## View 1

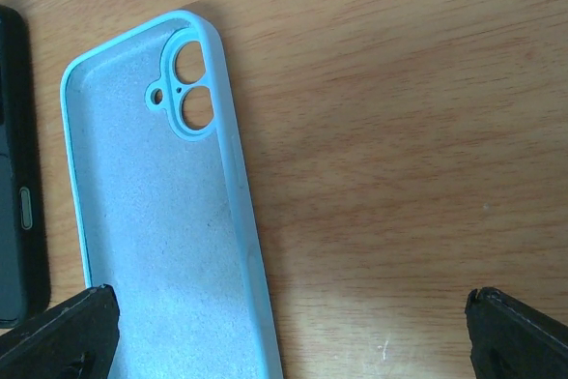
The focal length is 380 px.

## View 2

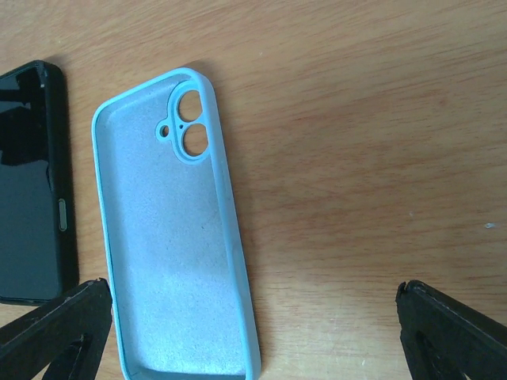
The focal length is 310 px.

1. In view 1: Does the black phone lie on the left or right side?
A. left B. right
A. left
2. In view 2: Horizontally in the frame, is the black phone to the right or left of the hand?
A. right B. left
B. left
